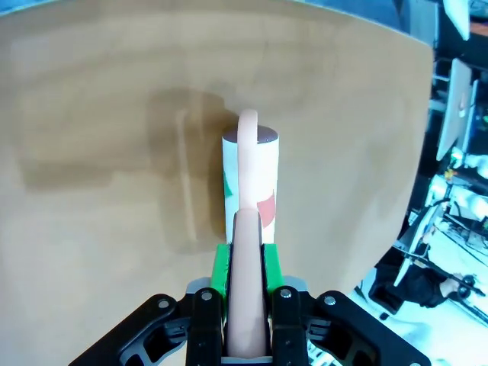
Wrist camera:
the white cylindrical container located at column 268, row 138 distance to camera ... 18 cm
